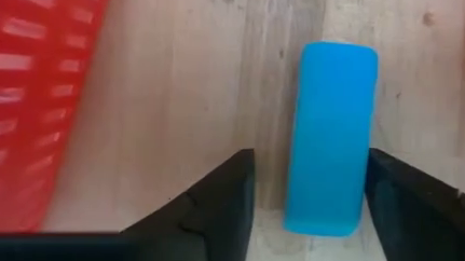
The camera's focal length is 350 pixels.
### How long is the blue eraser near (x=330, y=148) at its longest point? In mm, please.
51 millimetres

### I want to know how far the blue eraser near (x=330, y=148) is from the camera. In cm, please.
8.9 centimetres

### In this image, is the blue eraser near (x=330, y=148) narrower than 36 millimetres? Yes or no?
yes

